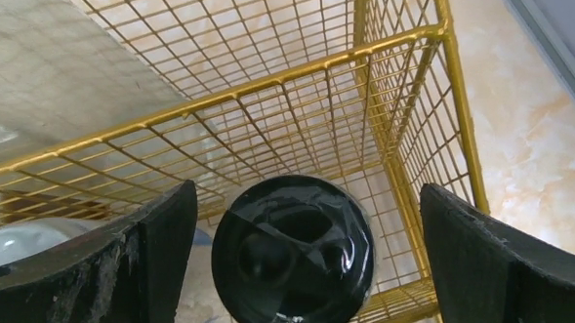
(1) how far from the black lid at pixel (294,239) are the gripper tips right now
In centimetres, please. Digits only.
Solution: 2.0
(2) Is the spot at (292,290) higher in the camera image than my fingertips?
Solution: no
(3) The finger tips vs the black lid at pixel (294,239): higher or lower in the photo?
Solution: higher
